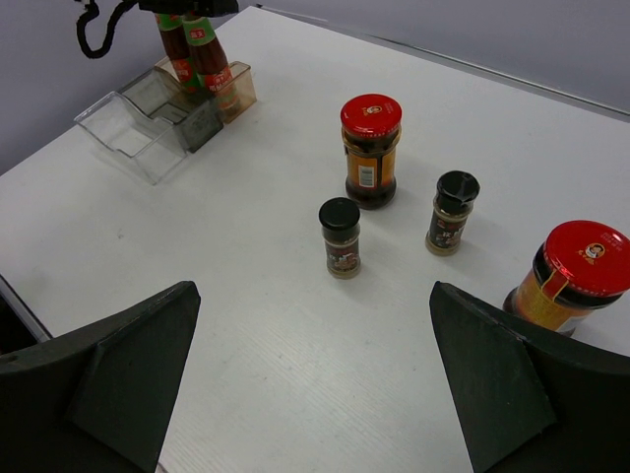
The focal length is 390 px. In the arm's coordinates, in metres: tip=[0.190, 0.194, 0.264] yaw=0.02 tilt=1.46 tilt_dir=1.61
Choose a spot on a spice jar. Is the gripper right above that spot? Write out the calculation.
Spice jar: pixel (340, 236)
Spot straight below the gripper: (346, 414)
Gap right in the picture ≈ 0.004 m
Gap up in the picture ≈ 0.148 m
Picture right, in the arm's axes = (cos(yaw), sin(yaw)) = (cos(0.02), sin(0.02)) = (1.000, 0.020)
Picture up, in the arm's axes = (-sin(yaw), cos(yaw)) = (-0.020, 1.000)
Move = gap right × picture right + gap up × picture up = 0.004 × (1.000, 0.020) + 0.148 × (-0.020, 1.000) = (0.001, 0.148) m
Goal = tip + move = (0.190, 0.194) + (0.001, 0.148) = (0.191, 0.342) m
Distance to move = √(0.001² + 0.148²) = 0.148 m
Lined up (within 0.02 m)? 0.148 ≥ 0.02, so no
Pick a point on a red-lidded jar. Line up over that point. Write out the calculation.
Red-lidded jar: pixel (371, 148)
Spot straight below the gripper: (346, 414)
Gap right in the picture ≈ 0.042 m
Gap up in the picture ≈ 0.244 m
Picture right, in the arm's axes = (cos(yaw), sin(yaw)) = (cos(0.02), sin(0.02)) = (1.000, 0.020)
Picture up, in the arm's axes = (-sin(yaw), cos(yaw)) = (-0.020, 1.000)
Move = gap right × picture right + gap up × picture up = 0.042 × (1.000, 0.020) + 0.244 × (-0.020, 1.000) = (0.037, 0.245) m
Goal = tip + move = (0.190, 0.194) + (0.037, 0.245) = (0.227, 0.439) m
Distance to move = √(0.037² + 0.245²) = 0.248 m
Lined up before moving (within 0.02 m)? 0.248 ≥ 0.02, so no
